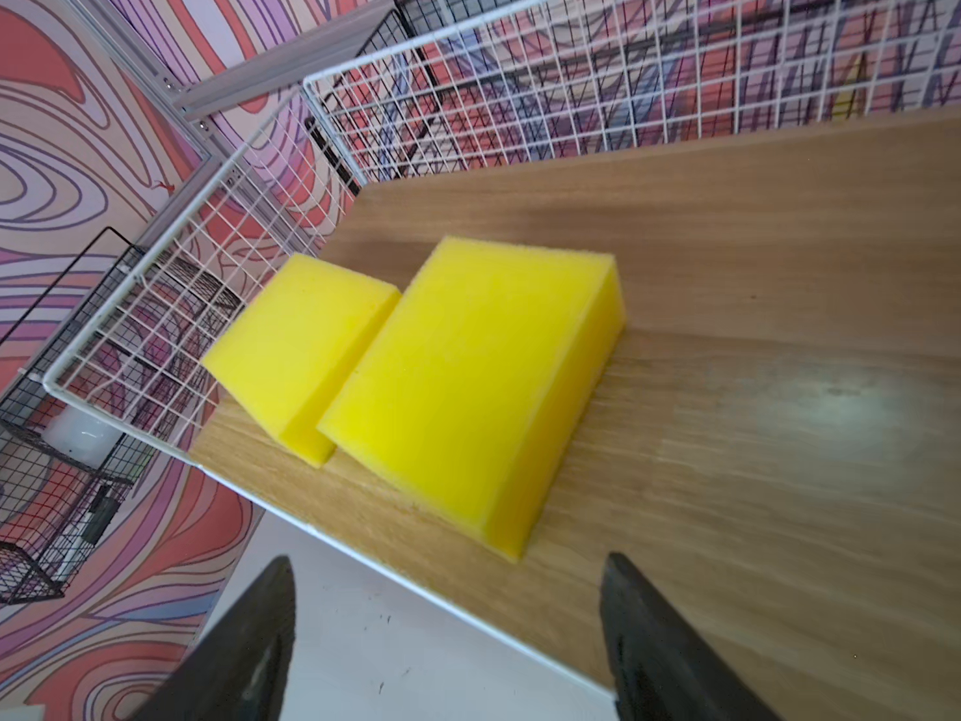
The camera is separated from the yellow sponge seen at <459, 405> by 5.0 inches.
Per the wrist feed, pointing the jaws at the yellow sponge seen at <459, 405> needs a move up.
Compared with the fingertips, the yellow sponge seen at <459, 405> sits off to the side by 0.3 inches right.
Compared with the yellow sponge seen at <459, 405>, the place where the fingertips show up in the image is lower.
